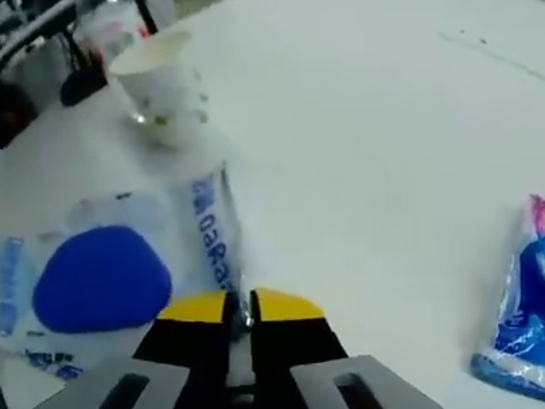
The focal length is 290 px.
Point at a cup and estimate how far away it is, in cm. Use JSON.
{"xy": [156, 77], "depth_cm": 17.2}
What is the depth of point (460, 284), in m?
0.10
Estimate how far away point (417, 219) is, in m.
0.13
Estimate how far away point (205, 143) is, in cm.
22.5
